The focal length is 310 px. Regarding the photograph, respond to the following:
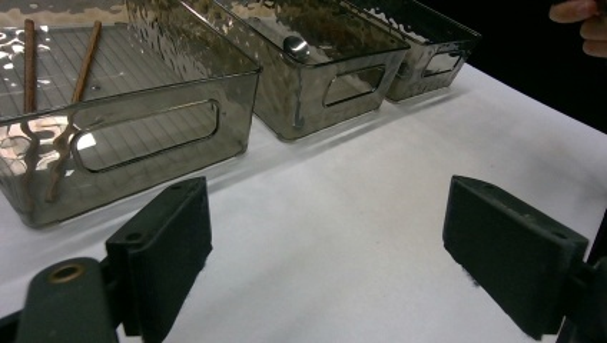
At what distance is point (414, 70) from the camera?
14.21 inches

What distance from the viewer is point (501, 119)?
0.428 meters

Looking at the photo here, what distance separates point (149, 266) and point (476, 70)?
0.621 meters

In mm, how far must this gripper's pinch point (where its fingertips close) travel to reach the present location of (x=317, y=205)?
126

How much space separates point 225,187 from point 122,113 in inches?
3.48

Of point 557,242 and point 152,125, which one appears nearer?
point 557,242

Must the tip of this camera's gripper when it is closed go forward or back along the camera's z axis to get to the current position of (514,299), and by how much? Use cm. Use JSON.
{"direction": "back", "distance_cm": 3.9}

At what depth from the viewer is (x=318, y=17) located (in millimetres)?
400

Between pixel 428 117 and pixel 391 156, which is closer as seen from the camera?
pixel 391 156

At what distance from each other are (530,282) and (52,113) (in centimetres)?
18.7

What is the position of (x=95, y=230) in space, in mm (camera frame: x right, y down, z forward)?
(-124, 35, 184)

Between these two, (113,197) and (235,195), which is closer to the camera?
(113,197)

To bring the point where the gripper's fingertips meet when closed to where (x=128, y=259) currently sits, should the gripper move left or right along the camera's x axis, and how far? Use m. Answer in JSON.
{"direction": "left", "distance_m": 0.045}

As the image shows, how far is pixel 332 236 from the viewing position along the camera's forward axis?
22.1 centimetres

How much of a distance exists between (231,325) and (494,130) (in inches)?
15.48

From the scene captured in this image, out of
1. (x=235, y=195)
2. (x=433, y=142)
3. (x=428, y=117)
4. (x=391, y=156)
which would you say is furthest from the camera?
(x=428, y=117)

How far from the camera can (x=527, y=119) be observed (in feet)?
1.468

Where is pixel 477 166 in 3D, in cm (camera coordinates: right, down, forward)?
(18.5, -0.6, 32.8)

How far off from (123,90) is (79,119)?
0.485 feet

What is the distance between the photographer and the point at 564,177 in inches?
13.99

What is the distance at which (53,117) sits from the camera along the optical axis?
0.141 metres

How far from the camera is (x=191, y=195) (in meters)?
0.085

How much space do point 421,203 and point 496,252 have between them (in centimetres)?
19.6

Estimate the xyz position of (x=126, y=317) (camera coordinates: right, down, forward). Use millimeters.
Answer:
(-38, 32, 66)

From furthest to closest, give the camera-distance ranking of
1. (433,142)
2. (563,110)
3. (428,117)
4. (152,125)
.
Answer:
1. (563,110)
2. (428,117)
3. (433,142)
4. (152,125)

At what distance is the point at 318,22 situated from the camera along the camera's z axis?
404 mm

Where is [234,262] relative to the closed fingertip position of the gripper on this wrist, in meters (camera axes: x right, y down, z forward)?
(-0.052, 0.048, 0.076)
